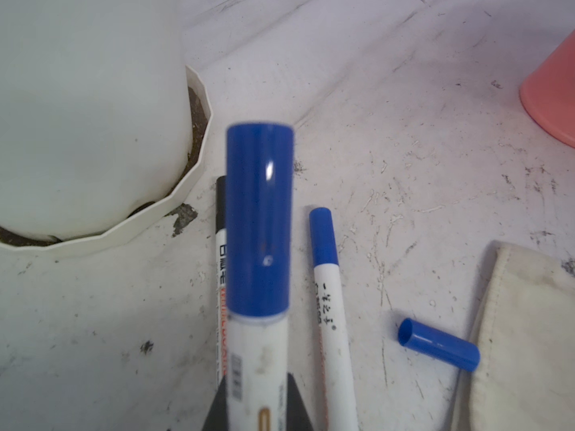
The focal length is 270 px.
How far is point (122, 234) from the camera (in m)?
0.147
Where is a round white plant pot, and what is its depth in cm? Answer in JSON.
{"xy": [38, 124], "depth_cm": 8.6}
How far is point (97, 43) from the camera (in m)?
0.080
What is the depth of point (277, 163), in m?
0.049
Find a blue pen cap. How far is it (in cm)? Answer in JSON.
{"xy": [260, 144], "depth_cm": 4.8}
